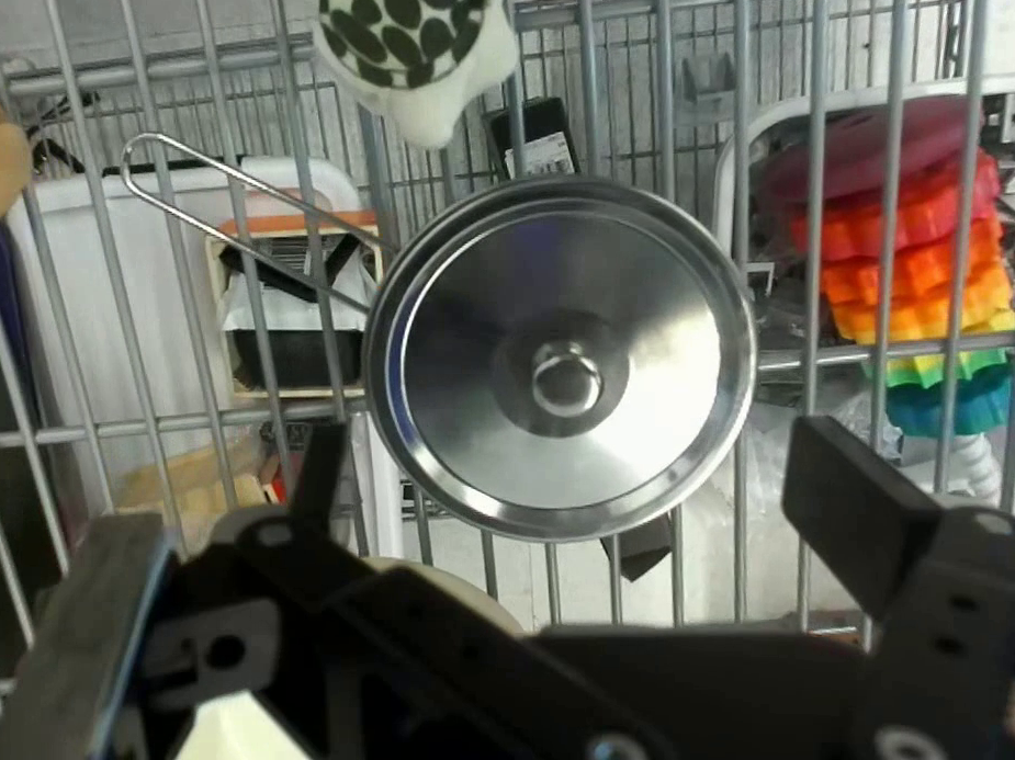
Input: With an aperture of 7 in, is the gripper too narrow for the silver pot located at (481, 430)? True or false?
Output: false
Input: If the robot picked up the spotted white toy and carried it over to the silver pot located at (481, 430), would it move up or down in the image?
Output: down
